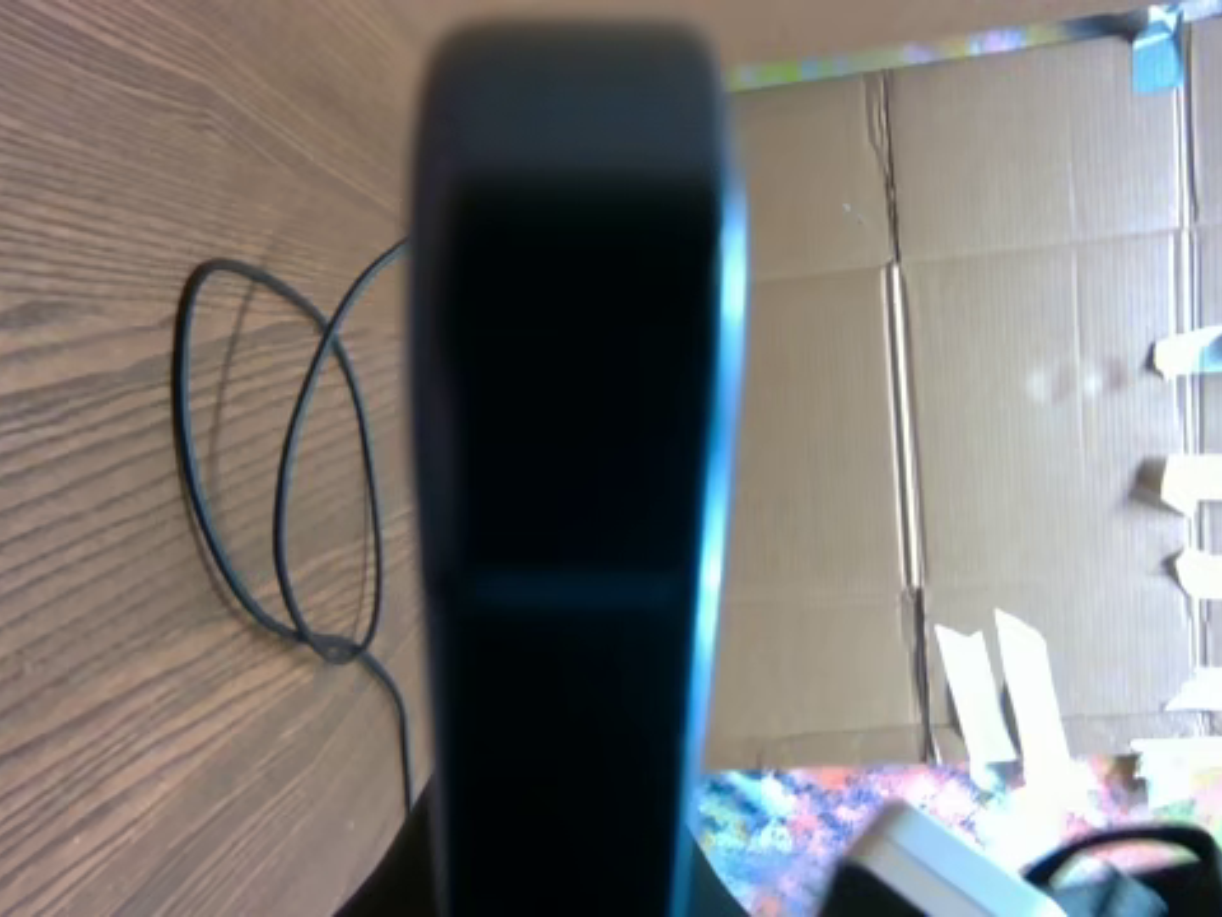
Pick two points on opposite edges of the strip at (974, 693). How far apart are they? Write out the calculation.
Real size ≈ 17.1 cm
Opposite edges: (958, 633), (993, 763)
Apparent size = √((993 - 958)² + (763 - 633)²) = 135 px
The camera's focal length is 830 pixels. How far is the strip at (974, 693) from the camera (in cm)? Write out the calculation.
Distance from the camera = focal length × real size / apparent size = 830 × 17.1 / 135 = 105.1 cm
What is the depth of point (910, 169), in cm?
93.8
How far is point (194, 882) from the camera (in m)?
0.299
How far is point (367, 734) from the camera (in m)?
0.458
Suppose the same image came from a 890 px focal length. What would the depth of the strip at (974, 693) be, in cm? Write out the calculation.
Distance from the camera = focal length × real size / apparent size = 890 × 17.1 / 135 = 112.7 cm
